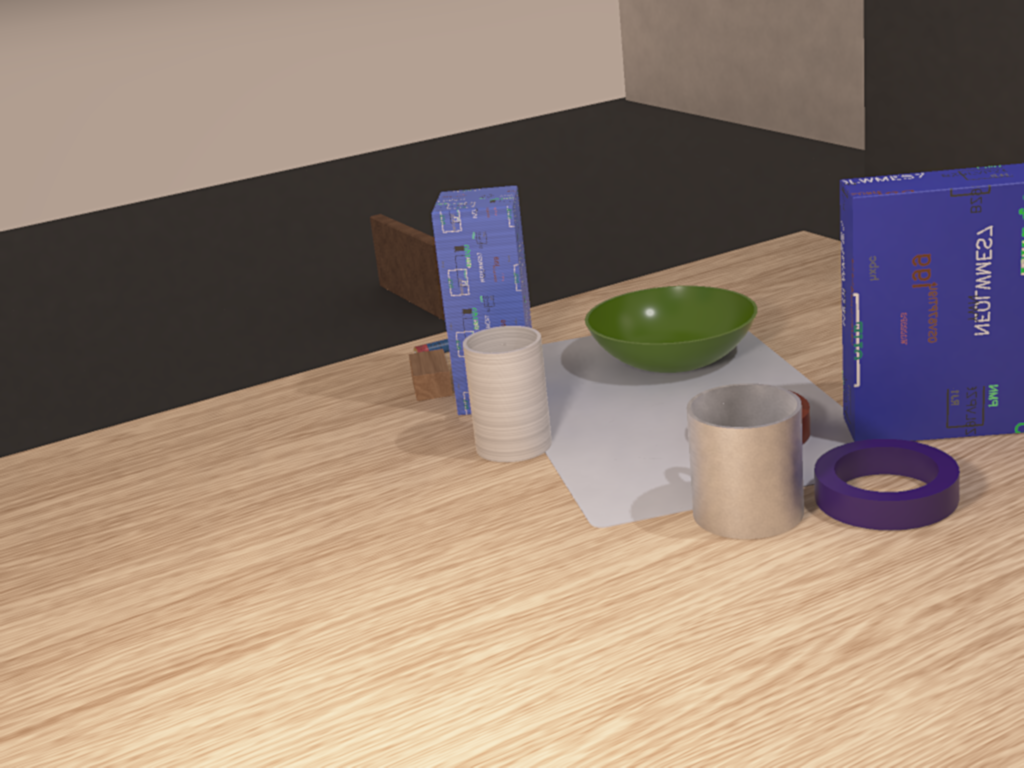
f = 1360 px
In terms of depth, which comes first from the camera: the box at column 479, row 269 or the mug at column 746, row 461? Tell me briefly.
The nearer one is the mug.

Depth estimate for the bowl at column 671, row 325, please. Tell me briefly.
Close to 4.6ft.

Compute the depth of the surface at column 429, row 239 in camera coordinates. Tell me briefly.
12.1ft or so.

Depth estimate for the surface at column 55, row 478, please. Tell me briefly.
The camera is 4.0ft from the surface at column 55, row 478.

In terms of depth, which comes first from the camera: the block at column 430, row 375 or the surface at column 854, row 414? Tell me briefly.
Going with the surface at column 854, row 414.

Estimate the distance from the camera to the surface at column 739, row 487. Tell me briefly.
Approximately 3.2ft.

Using depth, how far is the box at column 479, row 269 from the bowl at column 671, row 325? Tell me briefly.
About 0.9ft.

